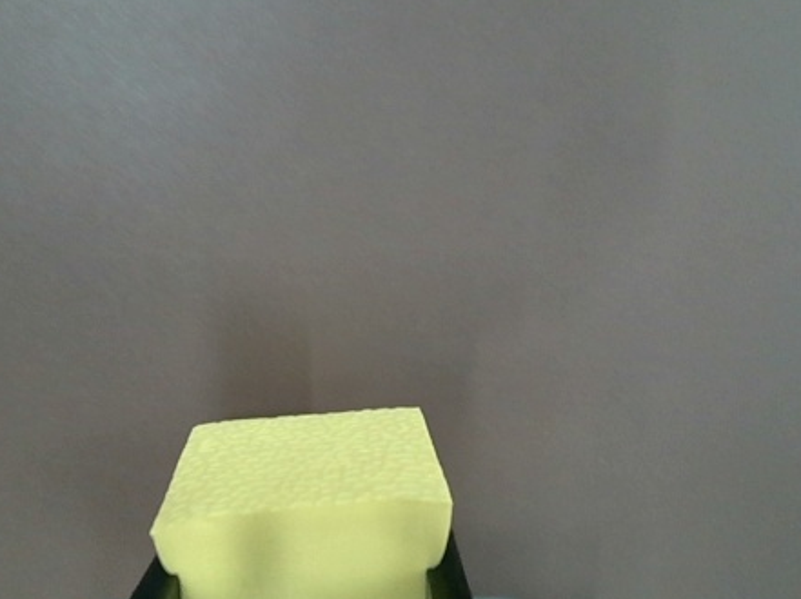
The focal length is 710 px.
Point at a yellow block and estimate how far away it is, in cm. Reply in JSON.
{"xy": [302, 529], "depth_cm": 13.0}
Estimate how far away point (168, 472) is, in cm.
21.2
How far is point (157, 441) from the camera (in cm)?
21.0
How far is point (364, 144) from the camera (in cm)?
20.3
